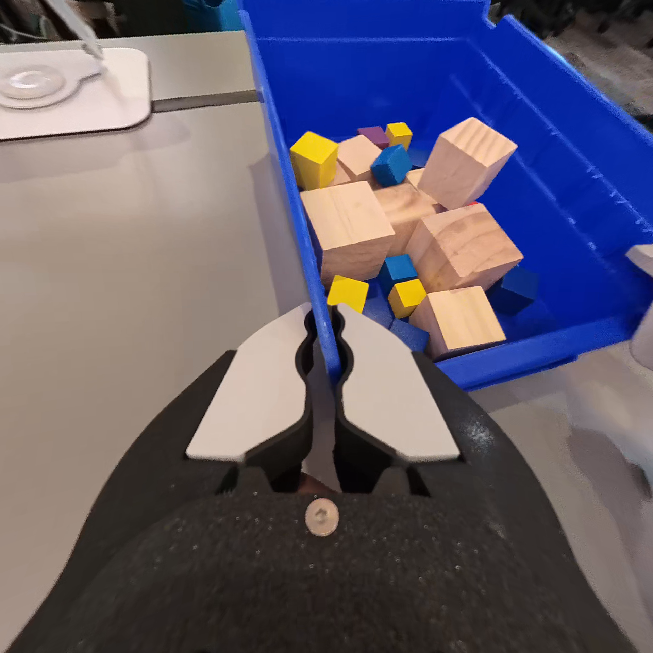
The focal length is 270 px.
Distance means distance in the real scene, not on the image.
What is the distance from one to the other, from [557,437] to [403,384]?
0.570ft

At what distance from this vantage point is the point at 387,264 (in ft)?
0.672

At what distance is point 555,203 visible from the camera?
0.692 ft

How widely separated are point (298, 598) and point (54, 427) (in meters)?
0.207

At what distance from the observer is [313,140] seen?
0.202 meters

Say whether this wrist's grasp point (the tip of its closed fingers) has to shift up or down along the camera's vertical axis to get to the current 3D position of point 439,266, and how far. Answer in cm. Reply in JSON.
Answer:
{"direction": "up", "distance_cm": 3.2}

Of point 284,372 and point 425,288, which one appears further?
point 425,288

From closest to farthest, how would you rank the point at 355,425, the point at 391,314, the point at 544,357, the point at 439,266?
the point at 355,425
the point at 544,357
the point at 439,266
the point at 391,314

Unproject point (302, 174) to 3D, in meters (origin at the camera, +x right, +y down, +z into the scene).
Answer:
(-0.018, -0.118, 0.214)

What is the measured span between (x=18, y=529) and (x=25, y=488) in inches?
0.78

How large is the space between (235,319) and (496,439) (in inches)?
7.07

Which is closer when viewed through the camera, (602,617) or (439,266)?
(602,617)

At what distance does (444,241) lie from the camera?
0.185 m

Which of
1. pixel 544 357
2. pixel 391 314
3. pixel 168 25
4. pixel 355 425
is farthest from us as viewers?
pixel 168 25

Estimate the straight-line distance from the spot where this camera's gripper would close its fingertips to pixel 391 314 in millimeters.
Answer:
85

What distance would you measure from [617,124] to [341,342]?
0.236m

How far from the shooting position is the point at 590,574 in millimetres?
152

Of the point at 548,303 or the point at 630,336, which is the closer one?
the point at 630,336

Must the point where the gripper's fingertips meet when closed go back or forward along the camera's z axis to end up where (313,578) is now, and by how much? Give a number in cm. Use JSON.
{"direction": "back", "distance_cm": 10.1}

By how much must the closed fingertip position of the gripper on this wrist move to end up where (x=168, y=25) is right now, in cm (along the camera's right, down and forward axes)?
(-58.7, -110.8, 87.5)

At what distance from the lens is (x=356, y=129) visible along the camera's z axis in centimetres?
28.9

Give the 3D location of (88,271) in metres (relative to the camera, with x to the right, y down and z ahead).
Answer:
(-0.187, -0.043, 0.214)

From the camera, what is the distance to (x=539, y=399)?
0.631 feet

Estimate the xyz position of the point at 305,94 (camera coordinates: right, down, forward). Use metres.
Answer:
(-0.019, -0.214, 0.253)

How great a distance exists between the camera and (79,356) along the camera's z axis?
186 mm

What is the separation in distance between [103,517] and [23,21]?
112.03 inches

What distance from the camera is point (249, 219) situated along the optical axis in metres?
0.247
